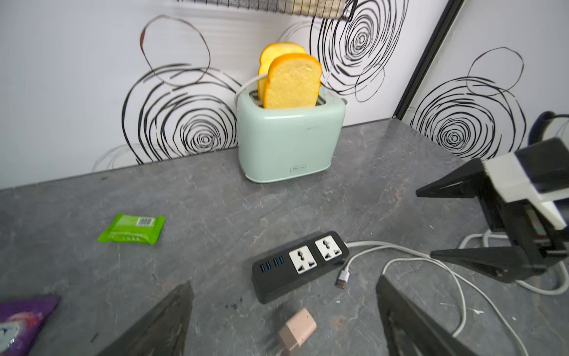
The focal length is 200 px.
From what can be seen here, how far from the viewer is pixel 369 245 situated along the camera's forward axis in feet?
1.243

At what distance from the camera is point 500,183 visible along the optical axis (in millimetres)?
176

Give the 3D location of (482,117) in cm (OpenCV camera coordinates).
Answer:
(61.6, -18.0, 61.5)

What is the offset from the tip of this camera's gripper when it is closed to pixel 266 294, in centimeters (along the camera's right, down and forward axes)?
(-2.2, 9.7, 17.7)

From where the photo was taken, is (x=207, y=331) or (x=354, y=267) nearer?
(x=207, y=331)

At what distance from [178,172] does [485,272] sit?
0.545 metres

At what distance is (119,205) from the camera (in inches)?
14.96

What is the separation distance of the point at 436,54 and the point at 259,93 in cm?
69.9

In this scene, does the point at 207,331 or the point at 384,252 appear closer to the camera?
the point at 207,331

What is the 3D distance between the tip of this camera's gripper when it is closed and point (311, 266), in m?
0.228

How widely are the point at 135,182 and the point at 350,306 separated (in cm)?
46.8

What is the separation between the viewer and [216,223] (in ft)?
1.230

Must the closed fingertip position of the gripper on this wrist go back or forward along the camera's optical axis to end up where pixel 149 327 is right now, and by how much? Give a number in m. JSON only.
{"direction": "back", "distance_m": 0.028}

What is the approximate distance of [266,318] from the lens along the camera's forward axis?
0.914 ft

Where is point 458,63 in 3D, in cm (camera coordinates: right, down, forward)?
(56.6, -35.3, 64.2)

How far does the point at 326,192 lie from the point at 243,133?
223mm

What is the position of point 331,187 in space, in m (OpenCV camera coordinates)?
(0.116, 0.016, 0.478)

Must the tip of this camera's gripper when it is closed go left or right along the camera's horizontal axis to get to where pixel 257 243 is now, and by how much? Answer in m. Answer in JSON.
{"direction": "left", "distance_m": 0.045}

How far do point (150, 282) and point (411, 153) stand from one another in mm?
719

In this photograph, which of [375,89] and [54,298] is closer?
[54,298]

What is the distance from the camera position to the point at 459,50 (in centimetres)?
63.5

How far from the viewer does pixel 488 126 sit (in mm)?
604

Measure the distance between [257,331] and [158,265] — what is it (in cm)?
18.0

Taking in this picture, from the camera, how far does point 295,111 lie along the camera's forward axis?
36.4cm

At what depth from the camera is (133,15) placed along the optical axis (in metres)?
0.338

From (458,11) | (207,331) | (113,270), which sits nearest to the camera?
(207,331)

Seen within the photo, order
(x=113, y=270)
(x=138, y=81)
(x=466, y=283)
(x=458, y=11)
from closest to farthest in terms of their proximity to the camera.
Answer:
(x=113, y=270) < (x=466, y=283) < (x=138, y=81) < (x=458, y=11)
